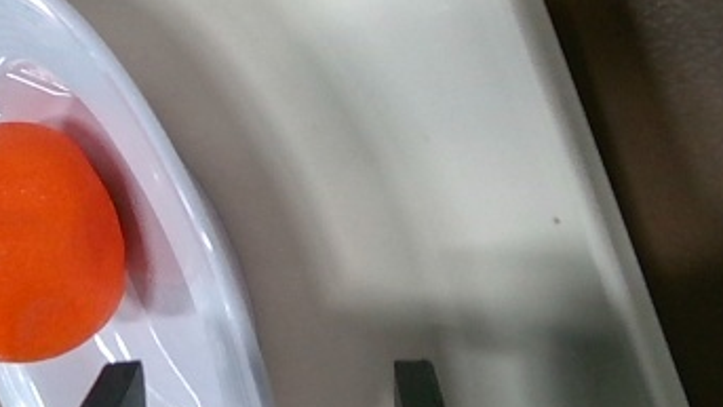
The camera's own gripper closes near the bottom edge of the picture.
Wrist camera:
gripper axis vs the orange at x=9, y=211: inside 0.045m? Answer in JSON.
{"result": false}

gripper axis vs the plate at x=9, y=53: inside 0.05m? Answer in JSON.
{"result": false}

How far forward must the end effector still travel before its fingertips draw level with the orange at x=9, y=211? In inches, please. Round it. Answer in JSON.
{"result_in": 2}

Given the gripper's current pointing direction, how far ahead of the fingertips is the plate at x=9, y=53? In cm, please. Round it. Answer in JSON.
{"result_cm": 8}

